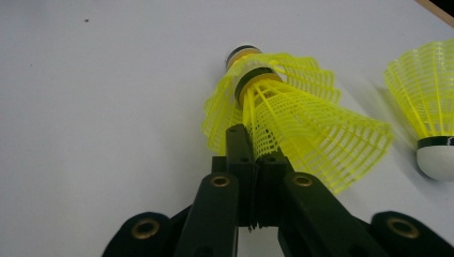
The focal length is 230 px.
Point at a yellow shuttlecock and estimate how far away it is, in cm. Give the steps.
Position in the image: (418, 75)
Edges: (418, 48), (418, 164)
Size in the image = 164 - 48 = 116 px
Actual size ≈ 7.4 cm
Distance from the camera = focal length · actual size / size in the image = 230 · 7.4 / 116 = 14.7 cm
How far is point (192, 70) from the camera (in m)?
0.16
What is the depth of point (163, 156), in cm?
12.4
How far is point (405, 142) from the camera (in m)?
0.16
